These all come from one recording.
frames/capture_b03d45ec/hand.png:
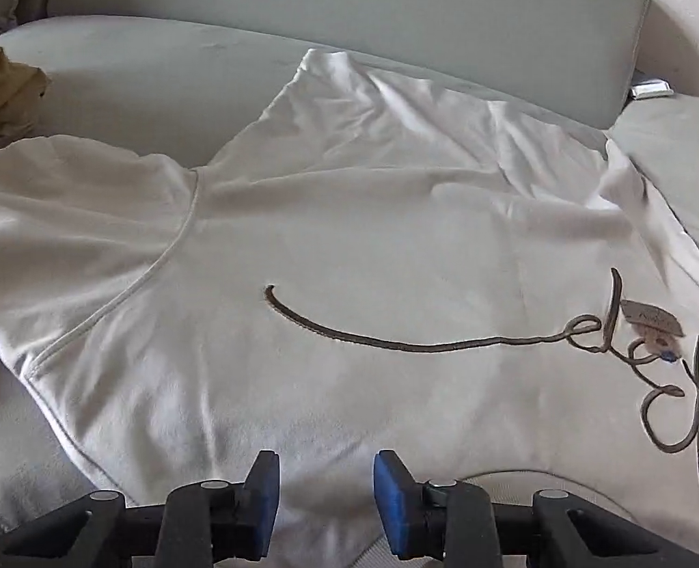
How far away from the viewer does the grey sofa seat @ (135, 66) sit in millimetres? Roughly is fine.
435 mm

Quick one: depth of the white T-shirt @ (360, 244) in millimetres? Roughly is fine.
280 mm

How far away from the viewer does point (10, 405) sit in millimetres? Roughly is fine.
169 mm

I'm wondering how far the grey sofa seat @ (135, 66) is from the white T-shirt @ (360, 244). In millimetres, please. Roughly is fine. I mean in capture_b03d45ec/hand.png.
328 mm

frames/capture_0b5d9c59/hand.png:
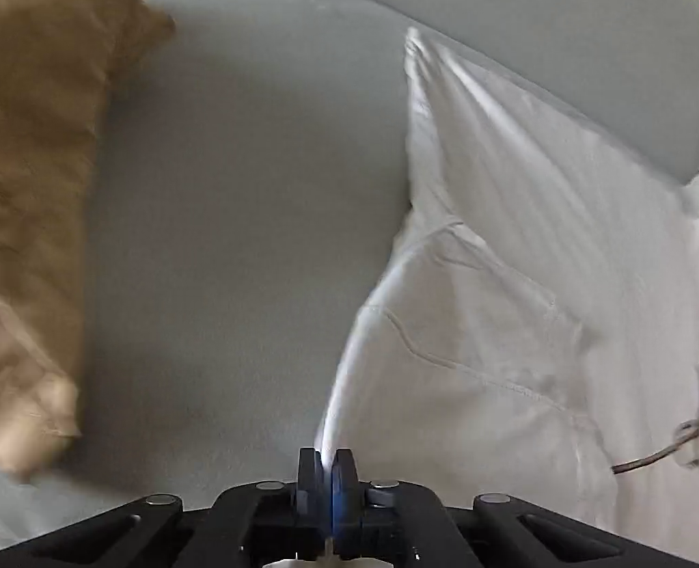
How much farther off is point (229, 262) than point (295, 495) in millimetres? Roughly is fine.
110 mm

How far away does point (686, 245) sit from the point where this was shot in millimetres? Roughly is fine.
421 mm

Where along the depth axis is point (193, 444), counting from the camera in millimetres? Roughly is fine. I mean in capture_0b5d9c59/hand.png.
152 mm

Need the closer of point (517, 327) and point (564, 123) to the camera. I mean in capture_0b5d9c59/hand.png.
point (517, 327)

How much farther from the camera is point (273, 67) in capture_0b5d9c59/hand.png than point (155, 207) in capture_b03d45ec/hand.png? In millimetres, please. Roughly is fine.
61 mm

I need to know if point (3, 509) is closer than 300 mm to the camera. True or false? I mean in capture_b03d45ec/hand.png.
true

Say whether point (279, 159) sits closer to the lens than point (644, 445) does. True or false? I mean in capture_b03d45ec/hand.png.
false

